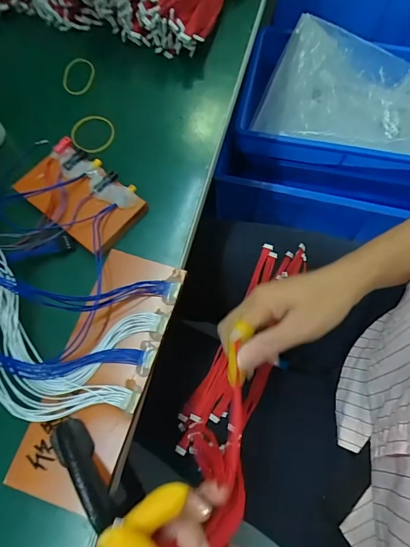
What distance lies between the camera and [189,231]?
352 millimetres

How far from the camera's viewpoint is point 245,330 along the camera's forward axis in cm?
32.7

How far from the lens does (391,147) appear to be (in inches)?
25.62

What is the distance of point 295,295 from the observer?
1.069 ft

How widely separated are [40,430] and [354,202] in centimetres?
61.9

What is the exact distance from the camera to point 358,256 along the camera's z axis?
35.1 cm

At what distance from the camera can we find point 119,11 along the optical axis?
428 millimetres

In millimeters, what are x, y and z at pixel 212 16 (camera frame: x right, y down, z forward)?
(9, -309, 439)

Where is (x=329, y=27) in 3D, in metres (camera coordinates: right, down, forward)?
(0.250, -0.494, 0.732)

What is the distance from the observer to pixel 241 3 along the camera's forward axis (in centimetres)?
47.1

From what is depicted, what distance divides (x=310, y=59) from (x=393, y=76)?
0.616 ft

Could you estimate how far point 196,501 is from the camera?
0.762 feet

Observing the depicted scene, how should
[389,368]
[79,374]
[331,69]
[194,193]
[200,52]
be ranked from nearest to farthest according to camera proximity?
[79,374], [389,368], [194,193], [200,52], [331,69]

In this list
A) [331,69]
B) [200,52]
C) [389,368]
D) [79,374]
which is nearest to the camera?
[79,374]

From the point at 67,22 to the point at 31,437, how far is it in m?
0.478

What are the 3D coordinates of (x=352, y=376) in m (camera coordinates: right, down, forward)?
(0.162, 0.113, 0.399)

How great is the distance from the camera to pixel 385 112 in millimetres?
749

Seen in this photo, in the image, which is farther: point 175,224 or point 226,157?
point 226,157

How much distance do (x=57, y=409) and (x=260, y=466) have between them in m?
0.236

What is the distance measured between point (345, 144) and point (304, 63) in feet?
0.624

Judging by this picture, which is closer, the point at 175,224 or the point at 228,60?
the point at 175,224

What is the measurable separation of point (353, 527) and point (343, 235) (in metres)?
0.538

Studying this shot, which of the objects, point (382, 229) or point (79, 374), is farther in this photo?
point (382, 229)
